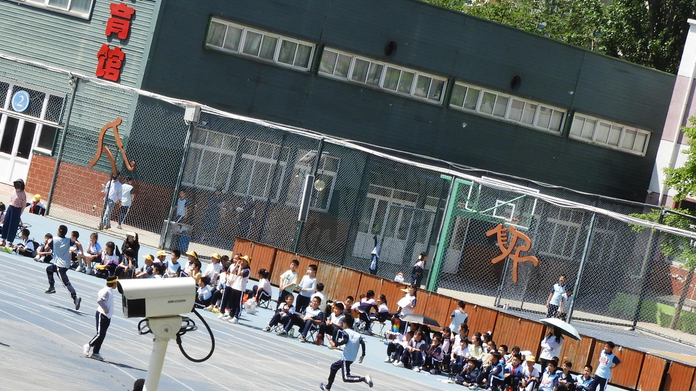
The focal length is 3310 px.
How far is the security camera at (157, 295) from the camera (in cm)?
940.0
